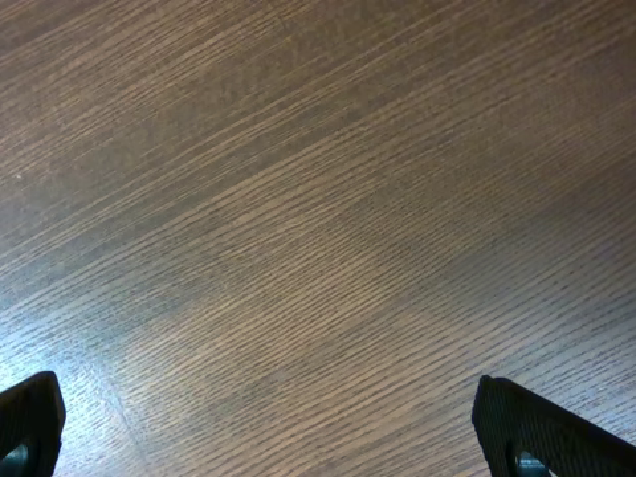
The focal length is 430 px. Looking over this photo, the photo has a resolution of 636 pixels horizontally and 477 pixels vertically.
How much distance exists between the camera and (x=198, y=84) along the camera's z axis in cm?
21.7

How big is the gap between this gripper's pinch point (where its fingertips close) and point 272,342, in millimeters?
119

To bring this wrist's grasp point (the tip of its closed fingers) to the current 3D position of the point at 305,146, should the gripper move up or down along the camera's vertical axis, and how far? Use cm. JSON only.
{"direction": "up", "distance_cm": 8.1}

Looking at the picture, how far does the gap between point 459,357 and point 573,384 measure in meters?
0.054

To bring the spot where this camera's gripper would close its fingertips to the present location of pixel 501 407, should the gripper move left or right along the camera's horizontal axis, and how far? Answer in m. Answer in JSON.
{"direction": "right", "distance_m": 0.045}

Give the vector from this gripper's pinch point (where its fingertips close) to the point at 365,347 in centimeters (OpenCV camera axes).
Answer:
(3.1, 1.9, 11.8)

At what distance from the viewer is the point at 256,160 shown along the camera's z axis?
0.216m

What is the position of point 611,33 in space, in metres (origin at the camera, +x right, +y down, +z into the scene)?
(0.144, -0.101, 0.223)

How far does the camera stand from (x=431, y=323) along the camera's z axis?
0.214m

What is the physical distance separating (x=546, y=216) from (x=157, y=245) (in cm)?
19.3

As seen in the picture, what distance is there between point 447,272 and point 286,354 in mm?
88

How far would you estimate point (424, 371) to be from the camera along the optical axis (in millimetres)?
213

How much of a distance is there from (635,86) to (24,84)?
0.311m

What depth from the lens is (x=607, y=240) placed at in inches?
8.57

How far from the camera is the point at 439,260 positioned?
0.215 meters

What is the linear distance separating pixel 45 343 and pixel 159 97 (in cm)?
14.1

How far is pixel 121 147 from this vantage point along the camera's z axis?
21.5cm

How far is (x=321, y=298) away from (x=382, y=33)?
0.137 m

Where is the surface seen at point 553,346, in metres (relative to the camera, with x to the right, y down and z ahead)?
(0.112, 0.052, 0.215)

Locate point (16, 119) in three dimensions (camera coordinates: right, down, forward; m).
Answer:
(-0.161, -0.063, 0.214)

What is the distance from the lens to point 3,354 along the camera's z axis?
0.208 meters

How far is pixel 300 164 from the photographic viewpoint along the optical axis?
21.6 cm
